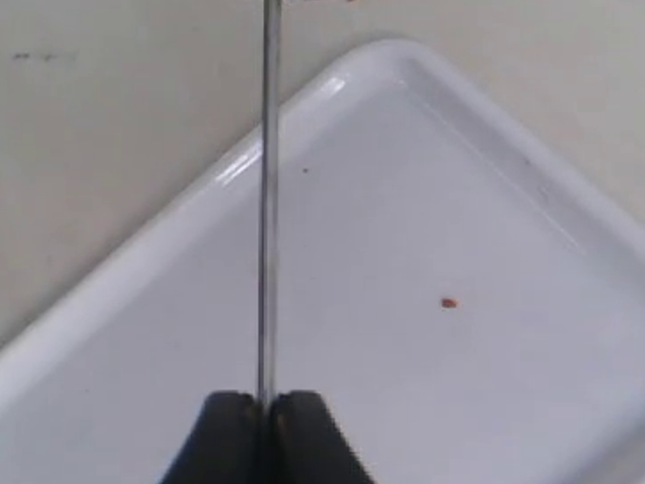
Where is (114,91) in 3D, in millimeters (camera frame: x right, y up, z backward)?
(-104, 76, -433)

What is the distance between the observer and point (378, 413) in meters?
0.27

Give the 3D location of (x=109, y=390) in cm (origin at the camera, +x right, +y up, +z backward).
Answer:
(-8.1, -5.6, -33.0)

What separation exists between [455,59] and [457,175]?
55mm

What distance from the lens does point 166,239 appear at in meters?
0.35

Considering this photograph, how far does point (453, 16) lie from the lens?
34.2 centimetres

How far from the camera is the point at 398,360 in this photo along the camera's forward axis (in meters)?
0.28

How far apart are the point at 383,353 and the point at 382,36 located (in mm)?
141

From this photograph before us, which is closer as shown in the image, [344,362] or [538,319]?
[538,319]

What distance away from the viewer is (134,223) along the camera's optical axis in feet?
1.23

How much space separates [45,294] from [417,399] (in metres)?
0.19

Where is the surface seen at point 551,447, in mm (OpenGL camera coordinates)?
(60, -55, -242)

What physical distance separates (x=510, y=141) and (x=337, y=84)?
0.269 ft

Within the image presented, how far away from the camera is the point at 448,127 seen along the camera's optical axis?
313 mm

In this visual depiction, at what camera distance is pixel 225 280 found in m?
0.33

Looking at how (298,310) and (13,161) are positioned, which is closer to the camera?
(298,310)

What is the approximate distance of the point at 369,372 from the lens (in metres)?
0.28

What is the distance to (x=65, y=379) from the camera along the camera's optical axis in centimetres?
34.5

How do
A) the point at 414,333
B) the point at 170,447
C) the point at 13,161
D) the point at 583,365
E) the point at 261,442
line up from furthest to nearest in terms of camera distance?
1. the point at 13,161
2. the point at 170,447
3. the point at 414,333
4. the point at 583,365
5. the point at 261,442

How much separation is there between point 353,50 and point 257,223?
79 millimetres

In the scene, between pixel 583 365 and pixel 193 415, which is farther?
pixel 193 415

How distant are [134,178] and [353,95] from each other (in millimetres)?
113

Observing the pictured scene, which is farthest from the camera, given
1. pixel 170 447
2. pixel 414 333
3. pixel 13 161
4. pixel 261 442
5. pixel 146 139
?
pixel 13 161
